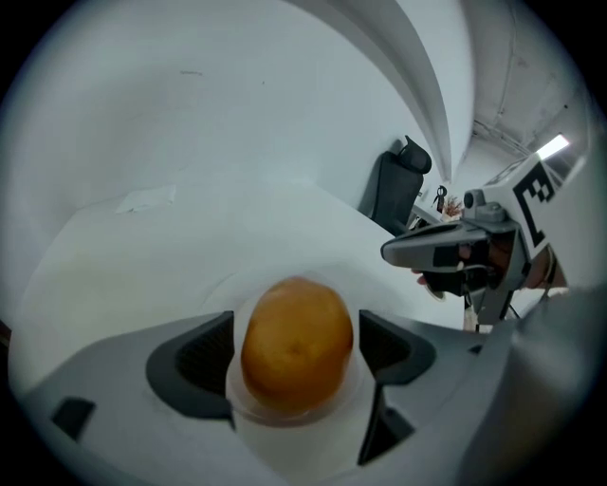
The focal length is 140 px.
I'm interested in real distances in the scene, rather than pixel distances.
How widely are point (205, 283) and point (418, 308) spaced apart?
29.8 cm

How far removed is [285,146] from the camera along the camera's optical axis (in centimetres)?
39.0

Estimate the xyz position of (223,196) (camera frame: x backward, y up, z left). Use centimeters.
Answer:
(-29.2, 10.5, 18.1)

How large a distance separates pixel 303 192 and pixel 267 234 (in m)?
0.26

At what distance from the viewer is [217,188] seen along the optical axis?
31.8cm

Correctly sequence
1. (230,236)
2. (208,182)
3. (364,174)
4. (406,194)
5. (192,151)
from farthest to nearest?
1. (406,194)
2. (364,174)
3. (208,182)
4. (192,151)
5. (230,236)

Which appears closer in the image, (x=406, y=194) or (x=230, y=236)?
(x=230, y=236)

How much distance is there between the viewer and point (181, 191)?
267 millimetres

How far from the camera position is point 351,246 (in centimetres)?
26.5

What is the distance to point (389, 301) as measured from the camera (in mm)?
179

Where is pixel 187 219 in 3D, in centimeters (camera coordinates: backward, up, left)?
(-20.6, 4.0, 20.0)

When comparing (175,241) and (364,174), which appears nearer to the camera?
(175,241)

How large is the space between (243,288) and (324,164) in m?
0.53

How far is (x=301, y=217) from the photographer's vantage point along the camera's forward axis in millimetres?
304

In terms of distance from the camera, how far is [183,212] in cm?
21.7

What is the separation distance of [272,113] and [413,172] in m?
0.93

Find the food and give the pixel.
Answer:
[296, 345]

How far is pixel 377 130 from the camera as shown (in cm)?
52.7

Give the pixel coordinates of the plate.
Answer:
[285,418]
